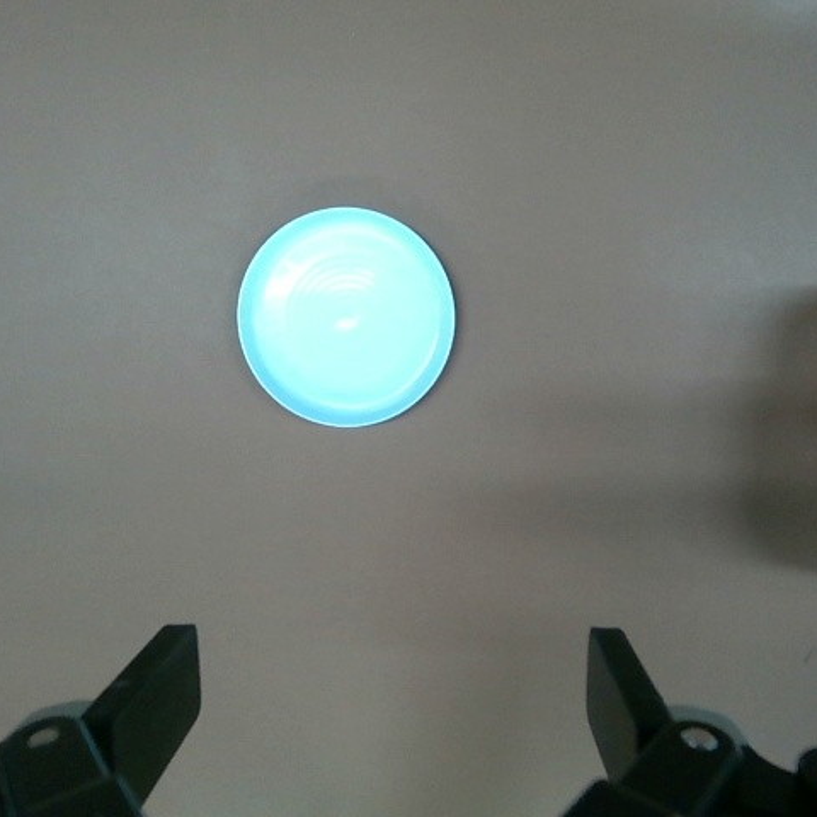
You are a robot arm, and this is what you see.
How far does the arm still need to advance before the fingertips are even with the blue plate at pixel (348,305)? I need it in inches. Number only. 16.5
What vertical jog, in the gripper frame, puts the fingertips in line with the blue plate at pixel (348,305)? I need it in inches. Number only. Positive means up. 4.8
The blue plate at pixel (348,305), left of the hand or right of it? left
